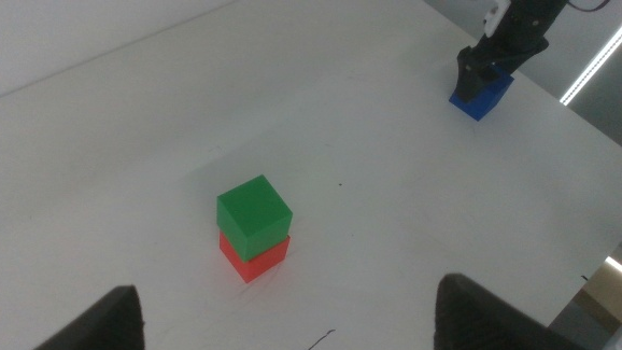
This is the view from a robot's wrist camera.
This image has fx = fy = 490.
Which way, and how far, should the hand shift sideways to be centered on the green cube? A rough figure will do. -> left 1 in
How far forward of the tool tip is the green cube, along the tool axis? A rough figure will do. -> 12 in
